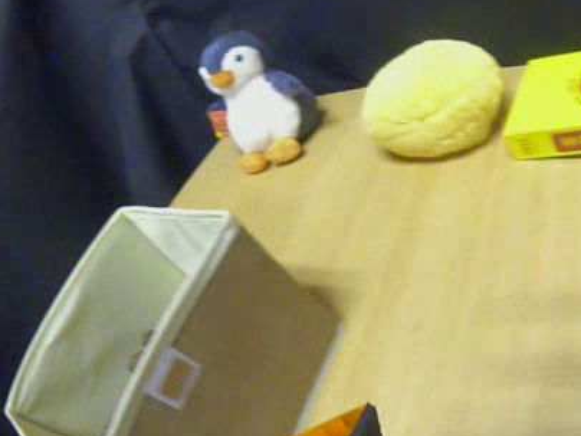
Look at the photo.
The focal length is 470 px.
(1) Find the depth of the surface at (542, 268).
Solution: 35.4 centimetres
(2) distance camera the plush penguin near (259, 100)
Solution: 67.2 centimetres
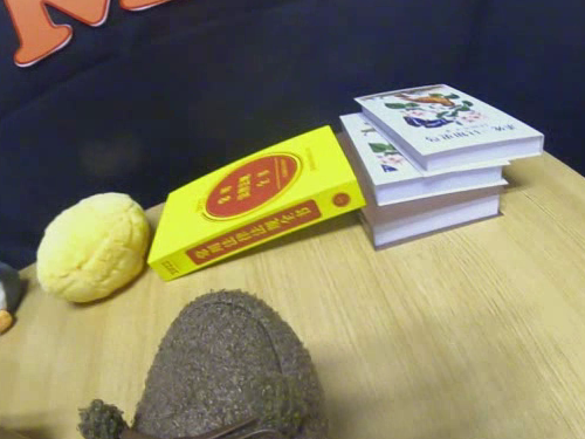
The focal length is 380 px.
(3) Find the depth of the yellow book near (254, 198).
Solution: 45.6 centimetres
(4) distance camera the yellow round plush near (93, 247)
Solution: 43.3 centimetres
